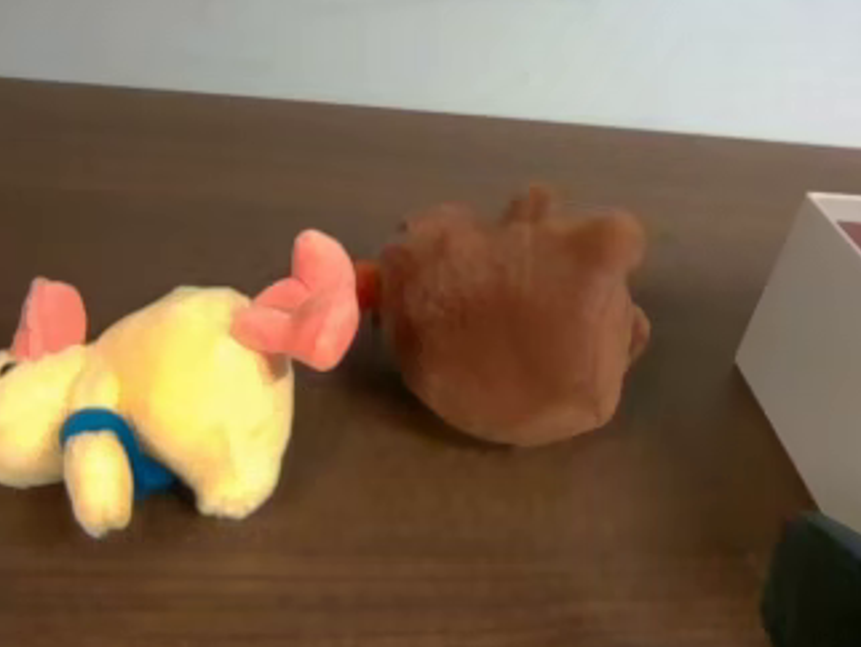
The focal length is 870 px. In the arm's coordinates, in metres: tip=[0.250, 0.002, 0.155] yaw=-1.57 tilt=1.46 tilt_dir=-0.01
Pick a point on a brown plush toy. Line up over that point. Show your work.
Brown plush toy: at (514, 324)
Going straight down, the gripper lands: below the image
Error right in the image ≈ 0.068 m
Error up in the image ≈ 0.199 m
Image right, in the arm's axes = (cos(yaw), sin(yaw)) = (cos(-1.57), sin(-1.57)) = (0.001, -1.000)
Image up, in the arm's axes = (-sin(yaw), cos(yaw)) = (1.000, 0.001)
Move = error right × image right + error up × image up = 0.068 × (0.001, -1.000) + 0.199 × (1.000, 0.001) = (0.199, -0.068) m
New position = tip + move = (0.250, 0.002) + (0.199, -0.068) = (0.449, -0.066) m
Length of the move = √(0.199² + (-0.068)²) = 0.210 m
Lined up before the move (within 0.02 m)? 0.210 ≥ 0.02, so no
